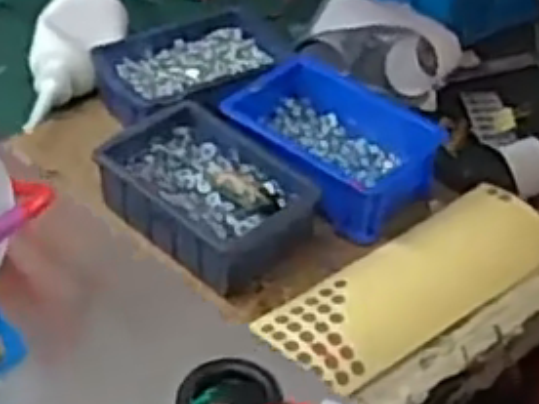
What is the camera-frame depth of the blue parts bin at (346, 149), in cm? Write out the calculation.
Opposite edges: (278, 65), (412, 204)
Actual span parallel to the image plane ~ 14.3 cm
Span in pixels = sqrt((412 - 278)**2 + (204 - 65)**2) = 193 px
Focal length ~ 1140 px
Depth = focal length * actual span / span in pixels = 1140 * 14.3 / 193 = 84.5 cm
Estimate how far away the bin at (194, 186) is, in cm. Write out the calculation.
Opposite edges: (121, 131), (285, 257)
Actual span parallel to the image plane ~ 14.5 cm
Span in pixels = sqrt((285 - 121)**2 + (257 - 131)**2) = 207 px
Depth = focal length * actual span / span in pixels = 1140 * 14.5 / 207 = 79.9 cm
